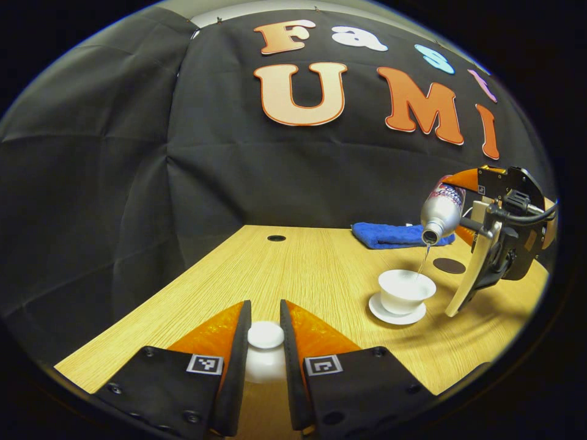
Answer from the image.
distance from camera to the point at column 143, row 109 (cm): 37.8
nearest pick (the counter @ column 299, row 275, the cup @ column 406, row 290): cup
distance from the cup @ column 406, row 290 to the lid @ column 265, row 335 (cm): 20.6
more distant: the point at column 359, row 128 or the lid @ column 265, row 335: point at column 359, row 128
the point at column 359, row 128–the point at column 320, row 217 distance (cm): 37.0
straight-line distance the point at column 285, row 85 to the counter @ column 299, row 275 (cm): 65.6
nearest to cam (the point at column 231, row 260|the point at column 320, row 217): point at column 231, row 260
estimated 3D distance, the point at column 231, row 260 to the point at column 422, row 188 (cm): 67.6
